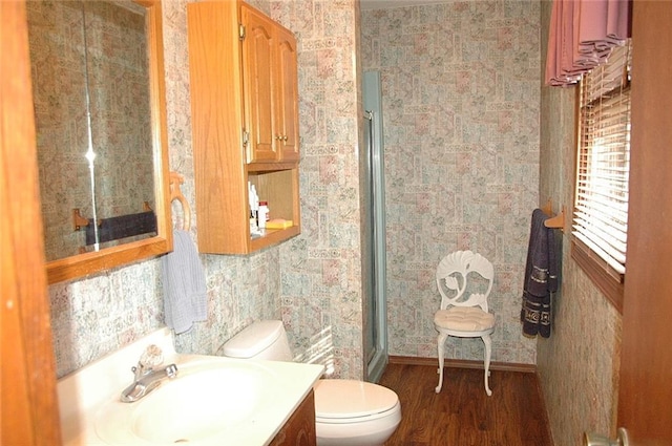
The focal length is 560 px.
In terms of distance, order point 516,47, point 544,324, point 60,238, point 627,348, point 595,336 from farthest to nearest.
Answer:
point 516,47 > point 544,324 > point 595,336 > point 60,238 > point 627,348

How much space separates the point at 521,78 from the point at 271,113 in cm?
221

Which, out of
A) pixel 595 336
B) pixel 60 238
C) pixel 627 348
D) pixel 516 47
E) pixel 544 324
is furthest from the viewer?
pixel 516 47

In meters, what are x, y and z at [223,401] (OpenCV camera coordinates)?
(-0.37, 0.58, 1.80)

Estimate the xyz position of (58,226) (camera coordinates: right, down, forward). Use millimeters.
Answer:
(-689, 8, 1378)

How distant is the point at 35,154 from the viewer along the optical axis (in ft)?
1.57

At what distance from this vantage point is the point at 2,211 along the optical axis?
1.44ft

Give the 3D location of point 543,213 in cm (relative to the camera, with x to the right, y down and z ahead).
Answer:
(114, -5, 306)

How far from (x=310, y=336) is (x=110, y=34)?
6.05 feet

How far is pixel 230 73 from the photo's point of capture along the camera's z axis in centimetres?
204

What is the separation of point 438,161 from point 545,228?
4.23 feet

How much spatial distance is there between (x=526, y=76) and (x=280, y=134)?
2.17m

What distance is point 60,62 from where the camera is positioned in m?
1.40

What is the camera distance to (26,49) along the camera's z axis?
0.47 meters

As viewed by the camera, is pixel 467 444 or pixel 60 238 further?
pixel 467 444

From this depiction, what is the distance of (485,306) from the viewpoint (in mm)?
3908

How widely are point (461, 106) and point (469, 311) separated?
1439 mm

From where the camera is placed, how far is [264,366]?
187 centimetres

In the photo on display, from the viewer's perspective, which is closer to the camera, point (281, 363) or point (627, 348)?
point (627, 348)

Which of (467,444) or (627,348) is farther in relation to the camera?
(467,444)

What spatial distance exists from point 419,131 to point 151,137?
2635mm

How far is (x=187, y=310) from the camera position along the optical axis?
1.90 meters

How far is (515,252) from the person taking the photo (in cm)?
392
